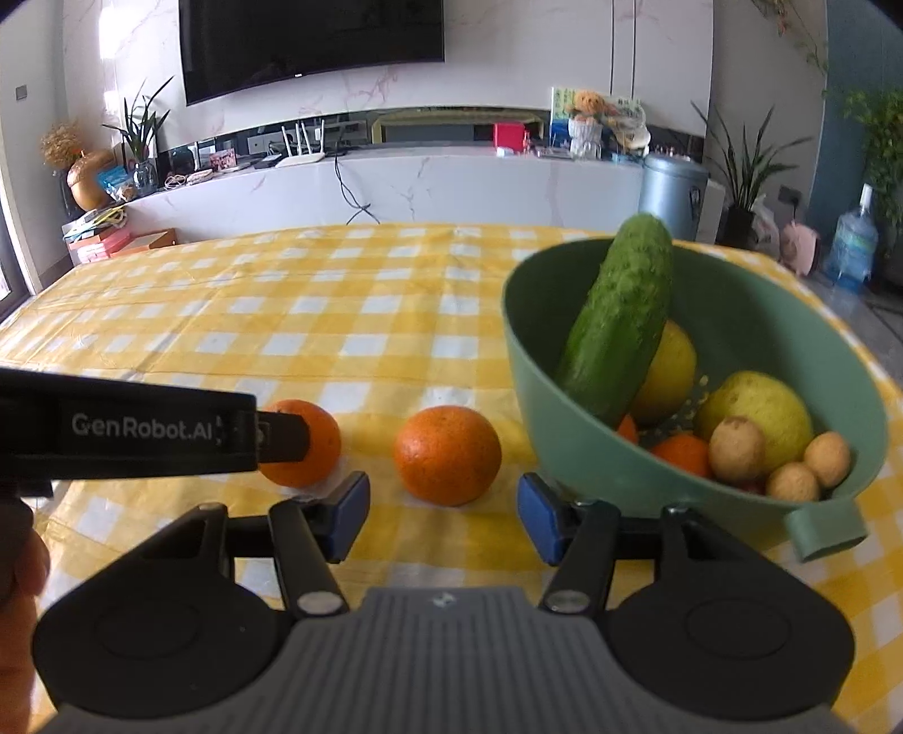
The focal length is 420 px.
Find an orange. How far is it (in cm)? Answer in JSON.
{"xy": [446, 452], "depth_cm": 16.9}
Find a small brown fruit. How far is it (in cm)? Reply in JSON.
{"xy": [791, 483], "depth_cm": 12.2}
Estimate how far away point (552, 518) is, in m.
0.10
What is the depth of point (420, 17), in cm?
119.9
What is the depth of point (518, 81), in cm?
143.3
